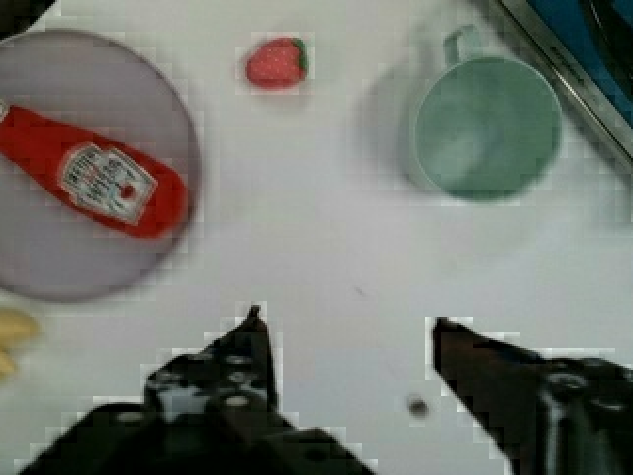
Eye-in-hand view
How far away does the strawberry sit from the point where this was shot? Round it. Tell me briefly.

Measured from the camera, the strawberry is 24 inches away.

check: width of the strawberry < 4 inches? Write 1 for yes and 0 for no.

1

